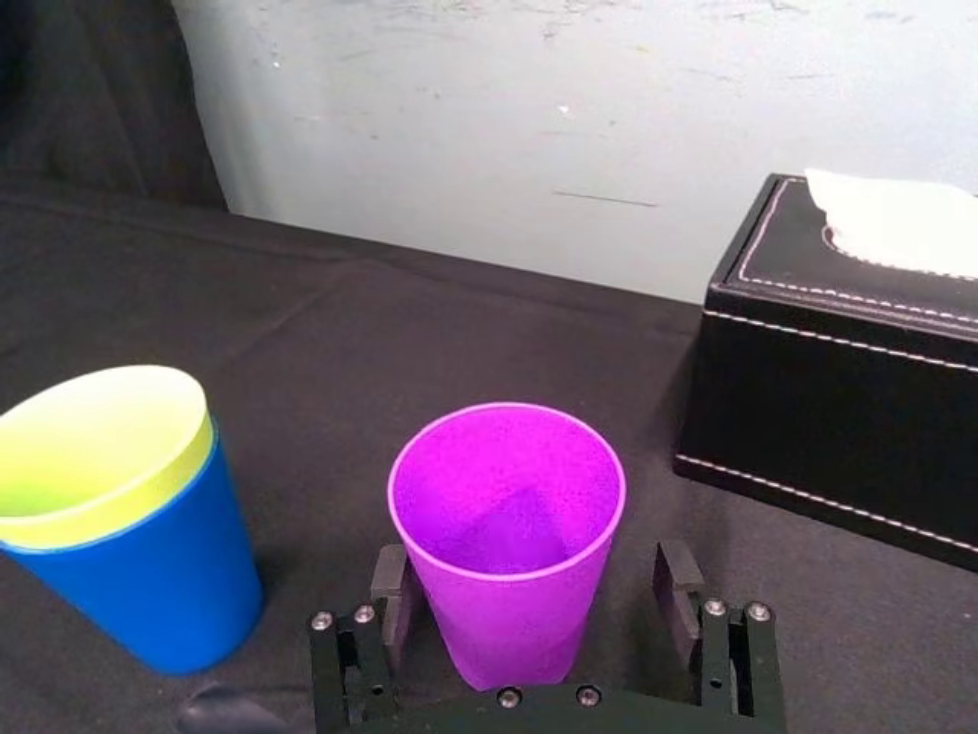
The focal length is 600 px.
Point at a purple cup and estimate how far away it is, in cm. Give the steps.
Position in the image: (508, 490)
Edges: (471, 406), (575, 654)
Size in pixels = √((575 − 471)² + (654 − 406)²) = 269 px
Physical size ≈ 8.4 cm
Distance from the camera = focal length × physical size / size in pixels = 600 × 8.4 / 269 = 18.7 cm
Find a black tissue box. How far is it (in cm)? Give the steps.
Position in the image: (833, 404)
Edges: (814, 516), (894, 269)
Size in pixels = √((894 − 814)² + (516 − 269)²) = 260 px
Physical size ≈ 10.0 cm
Distance from the camera = focal length × physical size / size in pixels = 600 × 10.0 / 260 = 23.1 cm
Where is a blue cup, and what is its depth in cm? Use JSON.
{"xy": [168, 584], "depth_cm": 17.2}
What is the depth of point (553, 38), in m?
0.577
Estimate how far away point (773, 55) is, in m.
0.497
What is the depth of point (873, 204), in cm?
22.6
